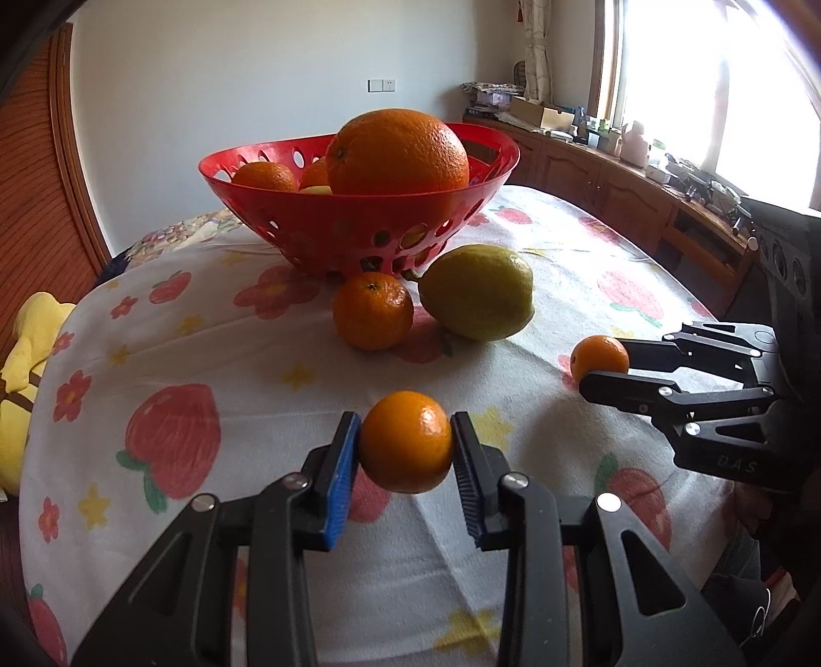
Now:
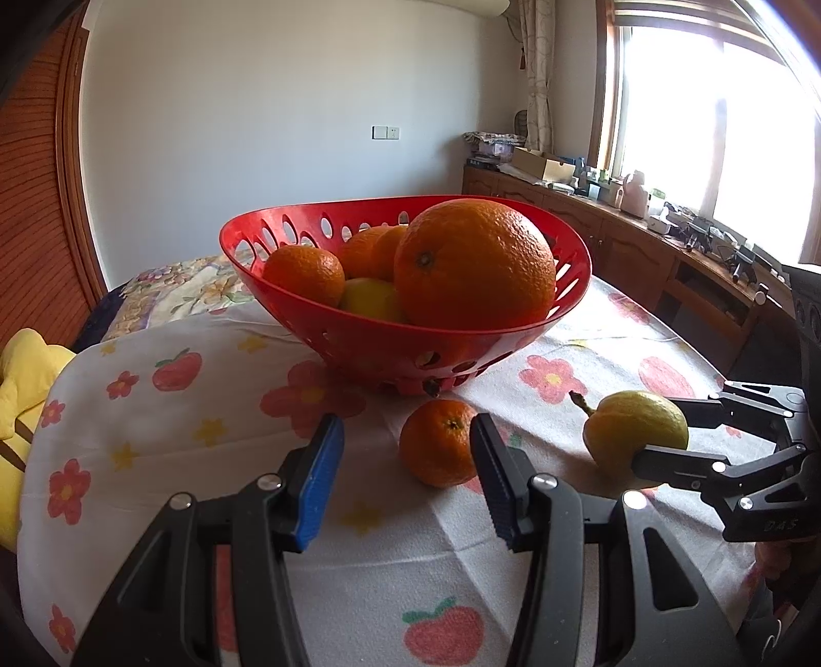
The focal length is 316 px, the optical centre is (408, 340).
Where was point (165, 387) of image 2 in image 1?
[159, 300]
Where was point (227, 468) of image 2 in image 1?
[199, 348]
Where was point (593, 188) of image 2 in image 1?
[592, 136]
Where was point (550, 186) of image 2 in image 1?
[548, 133]
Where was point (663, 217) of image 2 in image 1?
[662, 166]
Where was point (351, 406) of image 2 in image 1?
[306, 294]
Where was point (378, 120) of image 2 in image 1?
[373, 73]
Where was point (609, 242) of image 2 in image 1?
[607, 188]
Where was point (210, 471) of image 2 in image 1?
[185, 352]
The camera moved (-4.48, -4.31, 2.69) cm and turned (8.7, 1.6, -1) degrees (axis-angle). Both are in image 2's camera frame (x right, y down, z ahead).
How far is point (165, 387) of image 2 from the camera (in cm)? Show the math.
Match in image 1: (159, 300)
Lens distortion: too large to triangulate
Estimated depth ≈ 18.9 cm
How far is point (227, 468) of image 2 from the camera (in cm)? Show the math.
Match in image 1: (199, 348)
Lens distortion: too large to triangulate
Estimated depth ≈ 14.9 cm
